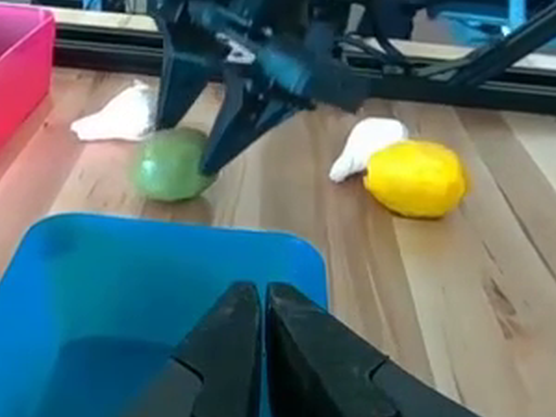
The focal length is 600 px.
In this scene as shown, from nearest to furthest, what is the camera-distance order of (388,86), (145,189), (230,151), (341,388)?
1. (341,388)
2. (230,151)
3. (145,189)
4. (388,86)

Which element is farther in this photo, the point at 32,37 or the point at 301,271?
the point at 32,37

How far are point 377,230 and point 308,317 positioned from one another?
1.025ft

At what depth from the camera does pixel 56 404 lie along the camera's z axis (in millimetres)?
250

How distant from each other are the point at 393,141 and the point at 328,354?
365 mm

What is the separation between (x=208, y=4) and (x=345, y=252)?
0.545 feet

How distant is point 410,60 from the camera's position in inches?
24.17

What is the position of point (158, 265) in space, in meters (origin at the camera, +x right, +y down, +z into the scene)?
(-0.055, 0.026, 0.272)

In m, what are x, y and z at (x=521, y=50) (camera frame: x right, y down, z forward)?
(0.217, -0.142, 0.566)

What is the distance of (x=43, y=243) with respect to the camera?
25.1 cm

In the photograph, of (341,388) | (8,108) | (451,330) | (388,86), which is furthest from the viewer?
(388,86)

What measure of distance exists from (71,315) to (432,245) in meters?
0.227

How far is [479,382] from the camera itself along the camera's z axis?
0.300m

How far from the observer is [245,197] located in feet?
1.351

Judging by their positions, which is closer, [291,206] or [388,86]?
[291,206]

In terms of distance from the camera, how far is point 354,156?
43.8cm

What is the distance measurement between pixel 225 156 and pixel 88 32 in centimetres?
33.0

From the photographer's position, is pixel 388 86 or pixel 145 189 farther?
pixel 388 86

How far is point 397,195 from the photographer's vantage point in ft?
1.320

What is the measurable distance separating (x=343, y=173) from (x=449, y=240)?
8.7 centimetres

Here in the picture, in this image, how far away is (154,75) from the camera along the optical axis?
56.8 centimetres

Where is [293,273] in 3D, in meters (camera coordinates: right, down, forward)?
(0.006, 0.029, 0.272)

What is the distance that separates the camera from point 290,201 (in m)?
0.414
